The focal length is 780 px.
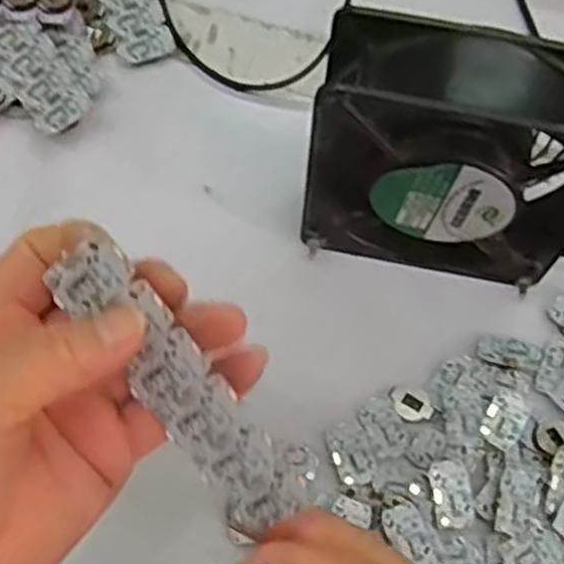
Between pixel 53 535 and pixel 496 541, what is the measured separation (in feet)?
0.642

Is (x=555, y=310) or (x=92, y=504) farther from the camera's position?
(x=555, y=310)

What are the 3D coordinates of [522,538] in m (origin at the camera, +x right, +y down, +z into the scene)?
(0.106, 0.113, 0.329)

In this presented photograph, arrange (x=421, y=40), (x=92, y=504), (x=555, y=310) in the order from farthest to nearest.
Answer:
(x=555, y=310) → (x=421, y=40) → (x=92, y=504)

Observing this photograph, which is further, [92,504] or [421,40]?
[421,40]

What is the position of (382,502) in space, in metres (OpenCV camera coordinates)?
(0.044, 0.096, 0.327)

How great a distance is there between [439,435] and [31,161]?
0.812ft

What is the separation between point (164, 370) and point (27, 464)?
0.050 meters

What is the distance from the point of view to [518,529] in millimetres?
330

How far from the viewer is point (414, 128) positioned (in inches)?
12.77

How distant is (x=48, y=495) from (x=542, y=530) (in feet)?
0.715

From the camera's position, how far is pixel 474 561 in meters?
0.330

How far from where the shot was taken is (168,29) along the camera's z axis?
1.472 feet

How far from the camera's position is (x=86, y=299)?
0.243 metres

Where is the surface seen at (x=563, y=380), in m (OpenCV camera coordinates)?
(0.134, 0.048, 0.367)

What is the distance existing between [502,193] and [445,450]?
4.51 inches

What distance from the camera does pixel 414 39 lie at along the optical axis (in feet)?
1.024

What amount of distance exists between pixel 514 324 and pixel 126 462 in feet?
0.701

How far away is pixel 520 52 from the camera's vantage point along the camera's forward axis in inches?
12.14

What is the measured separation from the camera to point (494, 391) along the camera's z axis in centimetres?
36.2

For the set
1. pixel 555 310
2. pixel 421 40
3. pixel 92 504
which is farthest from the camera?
pixel 555 310

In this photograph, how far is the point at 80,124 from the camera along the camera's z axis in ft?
1.369
